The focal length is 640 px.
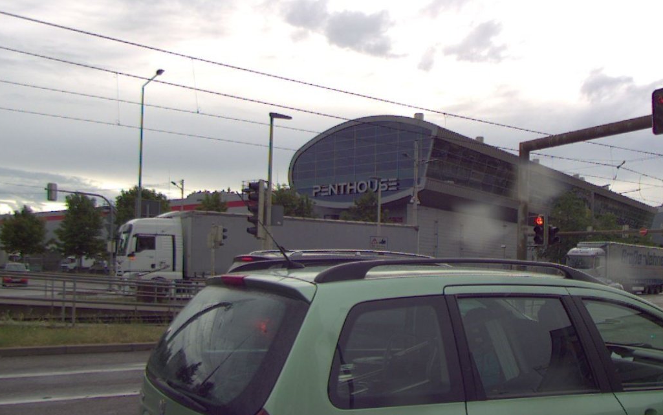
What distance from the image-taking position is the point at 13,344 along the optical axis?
9.65 meters

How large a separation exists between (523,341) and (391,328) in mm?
821

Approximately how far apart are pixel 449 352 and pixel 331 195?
7235 cm

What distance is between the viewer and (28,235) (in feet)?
257

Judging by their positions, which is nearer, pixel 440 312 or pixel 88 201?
pixel 440 312

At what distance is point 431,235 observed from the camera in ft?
250

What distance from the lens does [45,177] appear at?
128ft

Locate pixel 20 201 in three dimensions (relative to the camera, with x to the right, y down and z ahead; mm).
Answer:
(-37768, -606, 79815)

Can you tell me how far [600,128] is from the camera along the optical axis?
17.1 metres

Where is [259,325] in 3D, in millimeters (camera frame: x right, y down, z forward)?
(-246, 391, 2180)

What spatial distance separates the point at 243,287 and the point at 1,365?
24.6 feet

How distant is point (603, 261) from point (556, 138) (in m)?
34.8

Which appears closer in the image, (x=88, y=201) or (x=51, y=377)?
(x=51, y=377)

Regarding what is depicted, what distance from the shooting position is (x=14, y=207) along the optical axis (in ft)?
259

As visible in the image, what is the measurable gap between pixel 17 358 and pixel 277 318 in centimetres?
815

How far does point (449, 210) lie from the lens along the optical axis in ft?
260

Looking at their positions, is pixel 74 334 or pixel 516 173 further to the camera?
pixel 516 173

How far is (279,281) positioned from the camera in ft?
7.84

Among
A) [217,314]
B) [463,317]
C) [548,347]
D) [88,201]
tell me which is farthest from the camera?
[88,201]

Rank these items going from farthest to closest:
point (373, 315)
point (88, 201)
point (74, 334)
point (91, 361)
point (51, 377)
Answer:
point (88, 201) > point (74, 334) > point (91, 361) > point (51, 377) > point (373, 315)

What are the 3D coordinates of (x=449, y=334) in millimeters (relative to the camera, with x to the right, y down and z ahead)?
(567, 581, 2982)

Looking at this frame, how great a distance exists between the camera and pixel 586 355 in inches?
153

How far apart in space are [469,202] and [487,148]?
6.94m
